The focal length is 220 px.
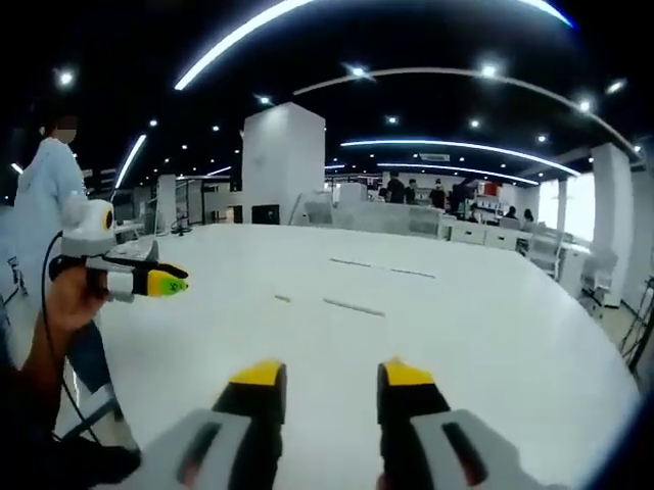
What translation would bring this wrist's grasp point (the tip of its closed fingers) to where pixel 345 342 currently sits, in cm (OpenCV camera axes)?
(1.0, 4.6, 12.1)

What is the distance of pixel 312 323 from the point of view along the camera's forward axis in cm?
29.1

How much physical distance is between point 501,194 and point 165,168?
927.3 centimetres

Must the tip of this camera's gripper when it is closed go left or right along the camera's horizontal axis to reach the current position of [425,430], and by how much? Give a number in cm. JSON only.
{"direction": "right", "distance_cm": 2.0}

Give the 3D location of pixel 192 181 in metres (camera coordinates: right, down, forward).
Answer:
(-4.129, -2.374, 5.336)

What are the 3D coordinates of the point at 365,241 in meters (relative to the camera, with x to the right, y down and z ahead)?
(0.152, -0.072, 0.879)

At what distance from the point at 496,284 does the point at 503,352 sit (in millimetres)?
290

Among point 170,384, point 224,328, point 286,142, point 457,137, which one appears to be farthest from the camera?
point 457,137

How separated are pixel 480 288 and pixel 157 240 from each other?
147.2cm

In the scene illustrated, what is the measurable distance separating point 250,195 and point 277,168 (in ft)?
2.079

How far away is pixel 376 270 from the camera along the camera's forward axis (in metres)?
0.518

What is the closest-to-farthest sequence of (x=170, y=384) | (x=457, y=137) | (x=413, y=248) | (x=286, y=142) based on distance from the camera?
(x=170, y=384)
(x=413, y=248)
(x=286, y=142)
(x=457, y=137)

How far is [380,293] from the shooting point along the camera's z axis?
1.274ft

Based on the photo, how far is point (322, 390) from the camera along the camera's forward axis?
17.5 cm

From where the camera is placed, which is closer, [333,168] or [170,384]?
[170,384]

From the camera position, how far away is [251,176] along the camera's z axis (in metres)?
2.984

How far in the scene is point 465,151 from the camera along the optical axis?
4249 millimetres

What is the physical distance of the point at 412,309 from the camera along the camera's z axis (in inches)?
12.75

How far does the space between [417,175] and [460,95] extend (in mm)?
3059

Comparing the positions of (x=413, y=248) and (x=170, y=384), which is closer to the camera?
(x=170, y=384)

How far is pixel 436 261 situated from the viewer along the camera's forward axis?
0.592 meters

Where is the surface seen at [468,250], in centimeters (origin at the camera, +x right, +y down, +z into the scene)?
(57.6, -3.4, 75.4)

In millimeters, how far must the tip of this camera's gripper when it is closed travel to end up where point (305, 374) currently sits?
98

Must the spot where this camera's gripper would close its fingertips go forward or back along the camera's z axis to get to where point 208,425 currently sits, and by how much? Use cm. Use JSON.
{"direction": "back", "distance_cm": 8.0}

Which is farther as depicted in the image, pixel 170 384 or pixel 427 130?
pixel 427 130

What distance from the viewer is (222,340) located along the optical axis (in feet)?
0.781

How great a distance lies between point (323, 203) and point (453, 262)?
2.203m
